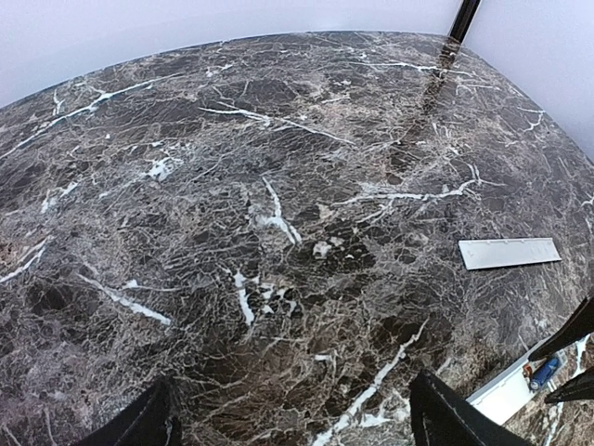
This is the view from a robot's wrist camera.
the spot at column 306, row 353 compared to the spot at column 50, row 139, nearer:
the spot at column 306, row 353
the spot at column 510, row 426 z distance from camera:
17.0 cm
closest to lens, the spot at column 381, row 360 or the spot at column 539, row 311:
the spot at column 381, row 360
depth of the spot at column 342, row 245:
24.7 cm
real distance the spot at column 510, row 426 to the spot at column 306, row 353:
17.7 cm
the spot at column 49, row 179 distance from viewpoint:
24.8 cm
